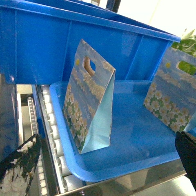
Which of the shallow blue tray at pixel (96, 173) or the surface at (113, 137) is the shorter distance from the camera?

the shallow blue tray at pixel (96, 173)

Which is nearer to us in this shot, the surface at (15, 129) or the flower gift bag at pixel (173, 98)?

the surface at (15, 129)

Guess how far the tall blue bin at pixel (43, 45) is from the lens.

13.5 inches

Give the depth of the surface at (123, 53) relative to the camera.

17.8 inches

